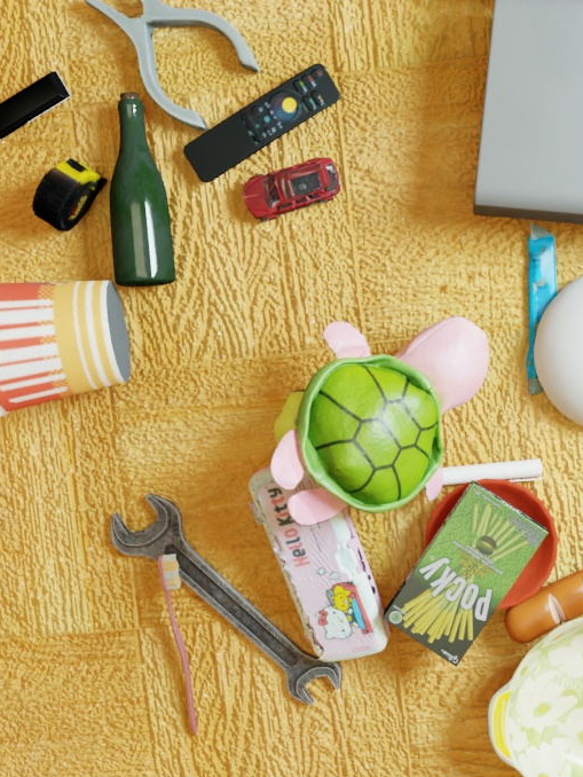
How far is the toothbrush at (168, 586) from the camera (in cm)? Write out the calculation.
Opposite edges: (160, 555), (197, 732)
Real span across the line of sight ≈ 17.3 cm
Span in the image = √((197 − 160)² + (732 − 555)²) = 181 px
Focal length ≈ 1050 px
Distance from the camera = focal length × real span ÷ span in the image = 1050 × 17.3 ÷ 181 = 100.4 cm
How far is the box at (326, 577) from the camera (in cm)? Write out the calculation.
Opposite edges: (268, 470), (348, 659)
Real span across the line of sight ≈ 18.9 cm
Span in the image = √((348 − 268)² + (659 − 470)²) = 205 px
Distance from the camera = focal length × real span ÷ span in the image = 1050 × 18.9 ÷ 205 = 96.8 cm
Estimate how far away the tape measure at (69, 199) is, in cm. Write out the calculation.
Opposite edges: (85, 165), (47, 223)
Real span across the line of sight ≈ 6.3 cm
Span in the image = √((85 − 47)² + (223 − 165)²) = 69 px
Distance from the camera = focal length × real span ÷ span in the image = 1050 × 6.3 ÷ 69 = 95.9 cm
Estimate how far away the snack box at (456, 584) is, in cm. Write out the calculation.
Opposite edges: (508, 502), (416, 640)
Real span across the line of sight ≈ 15.0 cm
Span in the image = √((508 − 416)² + (640 − 502)²) = 166 px
Distance from the camera = focal length × real span ÷ span in the image = 1050 × 15.0 ÷ 166 = 94.9 cm
